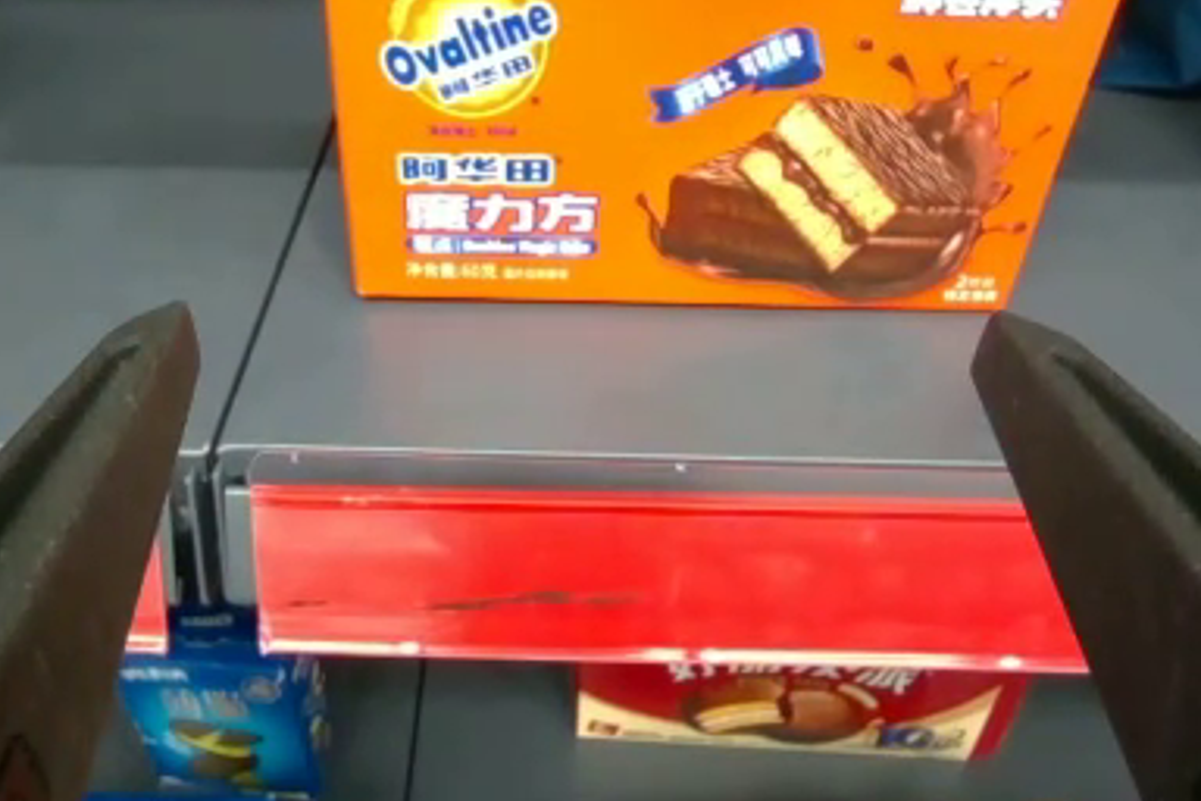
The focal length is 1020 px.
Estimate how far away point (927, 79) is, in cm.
23.6
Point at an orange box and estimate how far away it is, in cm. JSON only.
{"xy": [733, 76], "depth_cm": 23.7}
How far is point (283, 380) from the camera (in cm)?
25.6
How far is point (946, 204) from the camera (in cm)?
25.5
